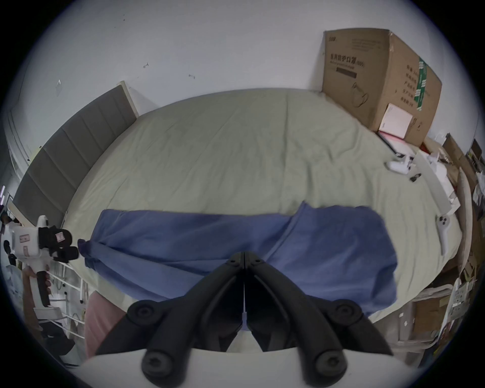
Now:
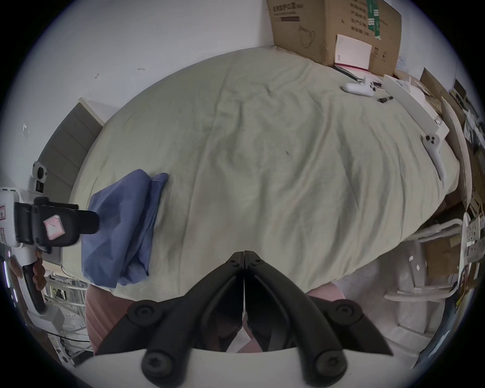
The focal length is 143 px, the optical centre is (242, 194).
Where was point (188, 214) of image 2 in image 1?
hidden
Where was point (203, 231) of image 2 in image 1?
hidden
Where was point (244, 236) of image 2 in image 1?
hidden
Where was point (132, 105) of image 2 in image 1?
[176, 111]
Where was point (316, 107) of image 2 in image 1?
[368, 186]
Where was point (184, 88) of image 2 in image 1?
[241, 117]
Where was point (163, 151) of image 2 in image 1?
[225, 190]
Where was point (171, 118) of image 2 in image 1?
[231, 151]
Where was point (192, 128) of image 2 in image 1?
[260, 175]
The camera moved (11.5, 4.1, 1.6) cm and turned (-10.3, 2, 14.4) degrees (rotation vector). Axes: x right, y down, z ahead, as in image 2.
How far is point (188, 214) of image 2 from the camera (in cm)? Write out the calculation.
Same point in image 1: hidden, so can't triangulate
Estimated depth: about 18.9 cm
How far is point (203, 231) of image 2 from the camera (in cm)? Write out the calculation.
Same point in image 1: hidden, so can't triangulate
Estimated depth: about 17.5 cm
